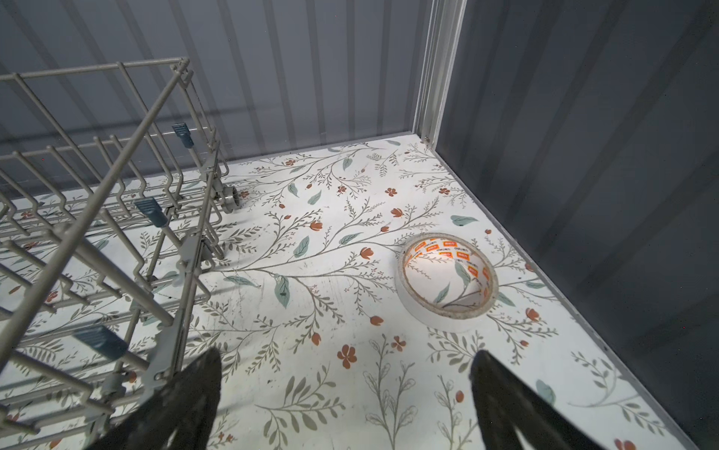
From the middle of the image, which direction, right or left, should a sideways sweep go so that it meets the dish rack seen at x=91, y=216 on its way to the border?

Left.

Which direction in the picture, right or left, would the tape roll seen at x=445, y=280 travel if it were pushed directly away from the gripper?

Right.

